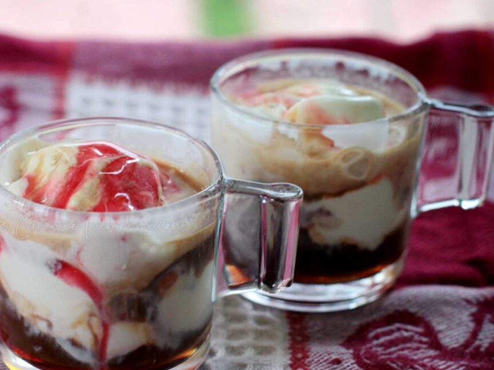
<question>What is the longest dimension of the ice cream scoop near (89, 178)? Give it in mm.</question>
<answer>47 mm</answer>
